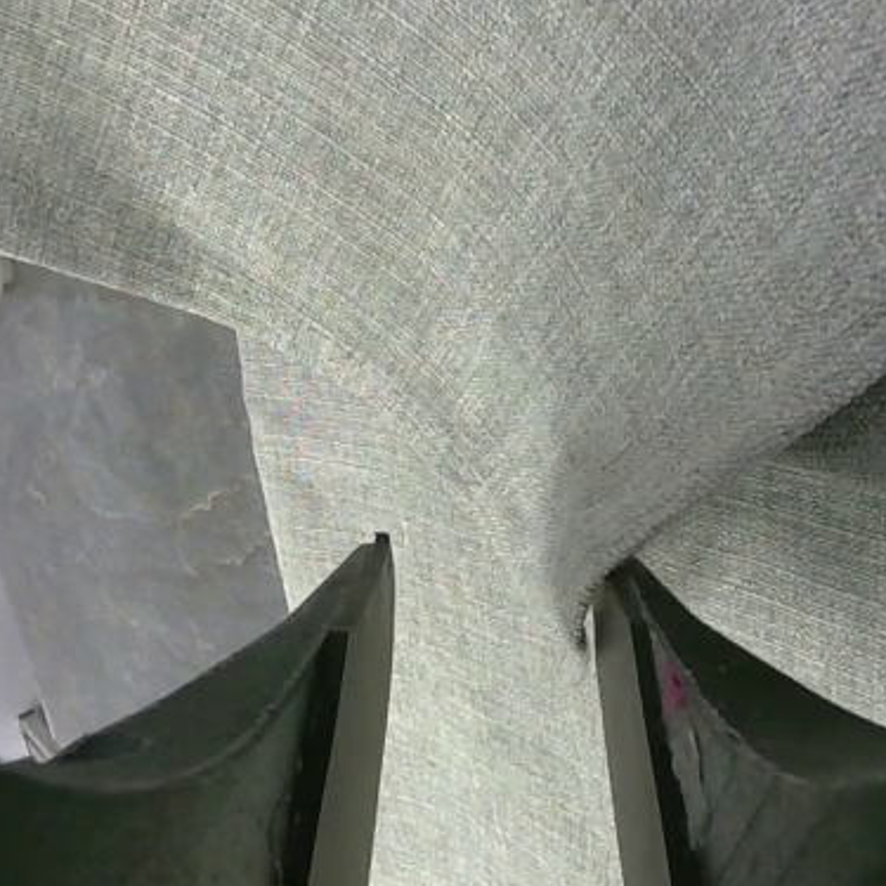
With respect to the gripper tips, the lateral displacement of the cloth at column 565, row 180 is 1.2 centimetres right.
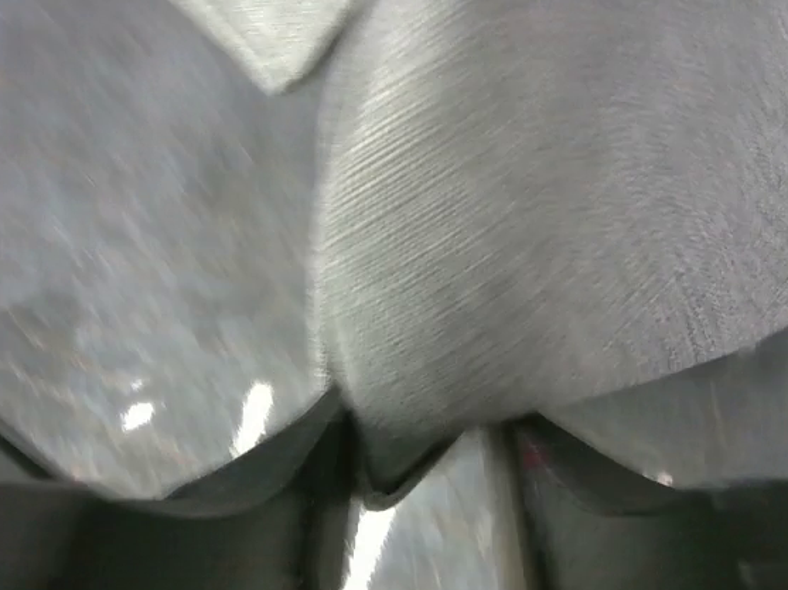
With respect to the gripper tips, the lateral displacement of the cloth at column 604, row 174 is 4.2 centimetres right.
